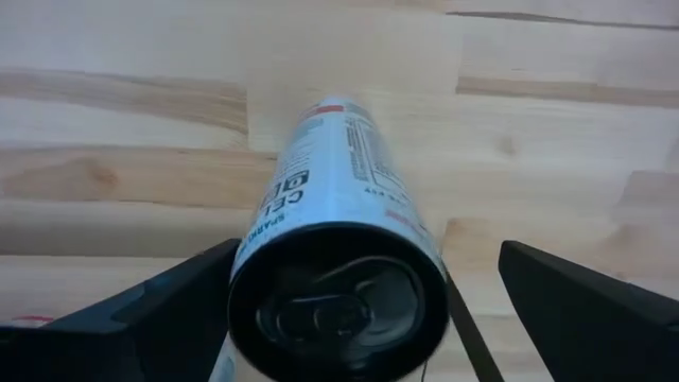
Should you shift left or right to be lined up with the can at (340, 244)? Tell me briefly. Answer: Relative to the gripper, the can at (340, 244) is on the left.
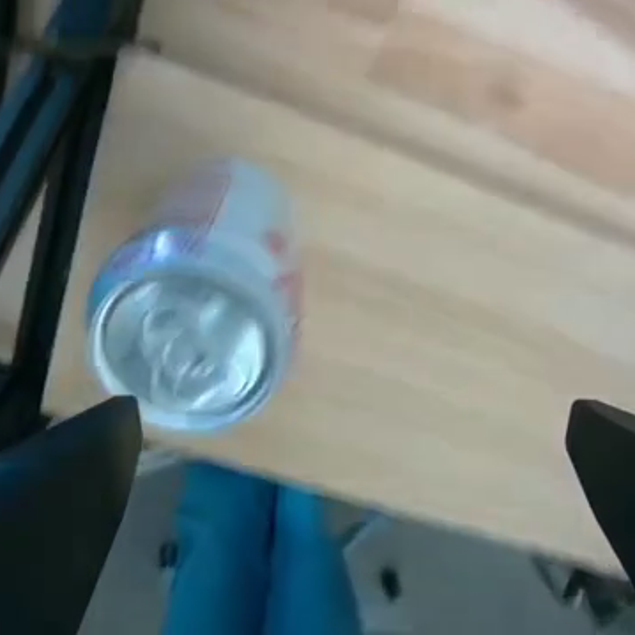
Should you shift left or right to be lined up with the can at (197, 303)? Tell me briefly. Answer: Relative to the gripper, the can at (197, 303) is on the left.
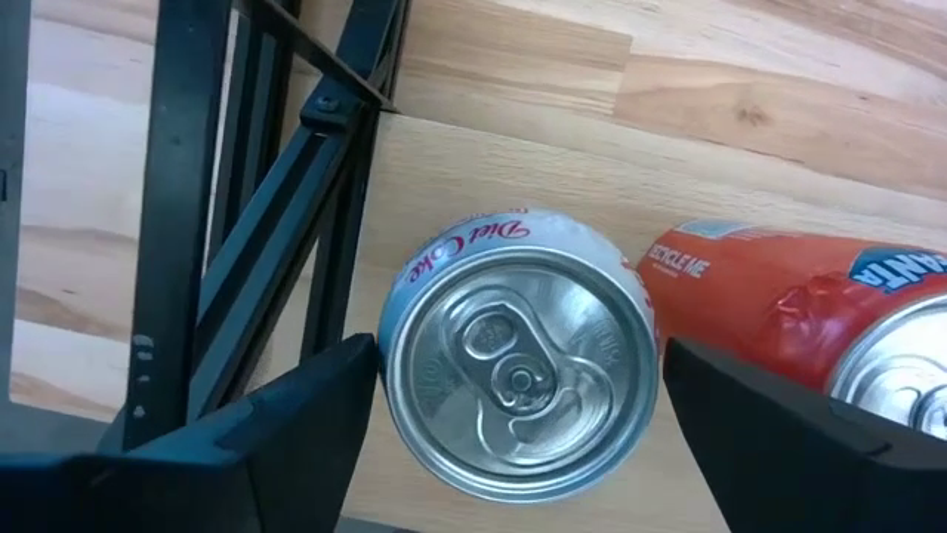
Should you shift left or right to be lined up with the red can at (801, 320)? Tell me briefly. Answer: Relative to the gripper, the red can at (801, 320) is on the right.
